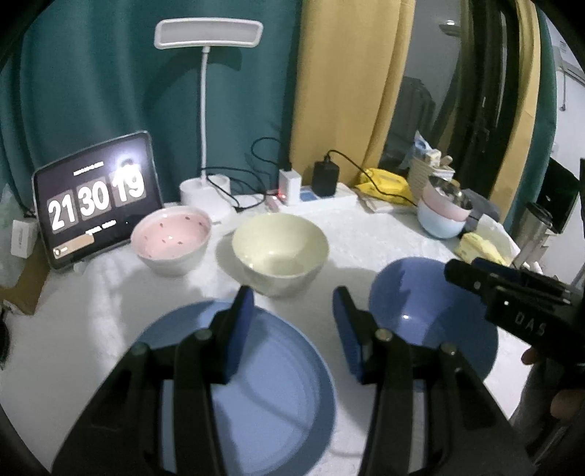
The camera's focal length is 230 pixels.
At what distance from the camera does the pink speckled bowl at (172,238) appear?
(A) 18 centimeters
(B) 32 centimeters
(B) 32 centimeters
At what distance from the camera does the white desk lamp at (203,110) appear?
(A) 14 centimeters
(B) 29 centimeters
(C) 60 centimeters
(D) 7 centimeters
(B) 29 centimeters
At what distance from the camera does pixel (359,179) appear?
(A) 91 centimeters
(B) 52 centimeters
(B) 52 centimeters
